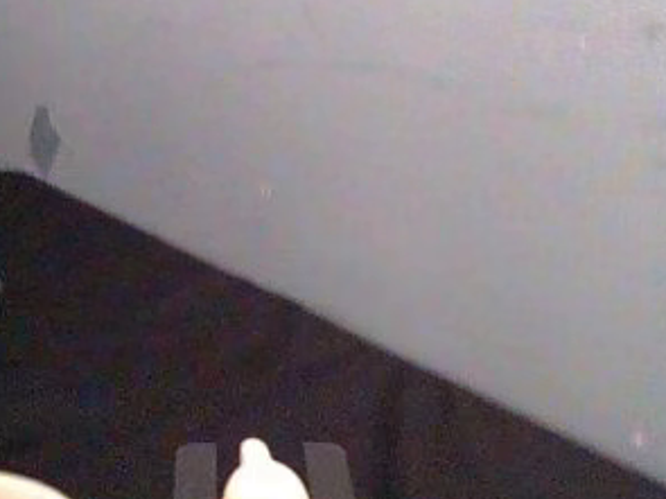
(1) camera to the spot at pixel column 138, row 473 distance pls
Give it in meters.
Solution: 0.458 m
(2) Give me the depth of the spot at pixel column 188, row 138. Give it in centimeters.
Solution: 69.0 cm
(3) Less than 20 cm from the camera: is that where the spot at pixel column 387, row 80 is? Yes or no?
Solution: No
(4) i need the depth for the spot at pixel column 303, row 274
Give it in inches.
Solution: 25.0 in
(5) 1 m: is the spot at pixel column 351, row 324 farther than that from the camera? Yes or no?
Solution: No
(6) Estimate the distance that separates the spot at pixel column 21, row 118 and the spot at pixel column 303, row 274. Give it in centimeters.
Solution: 42.7 cm
